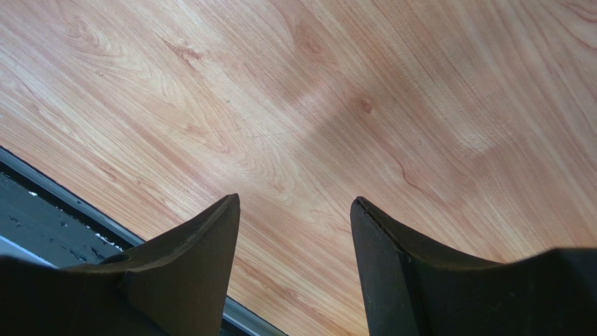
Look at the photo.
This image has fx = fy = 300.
more distant of the surface at column 200, row 107 / the surface at column 503, row 103: the surface at column 200, row 107
distance camera to the surface at column 446, row 31: 14 centimeters
point-to-point distance the surface at column 322, row 101–the surface at column 170, row 105: 10 centimeters
larger camera distance the surface at column 466, row 240 or the surface at column 565, row 178: the surface at column 466, row 240
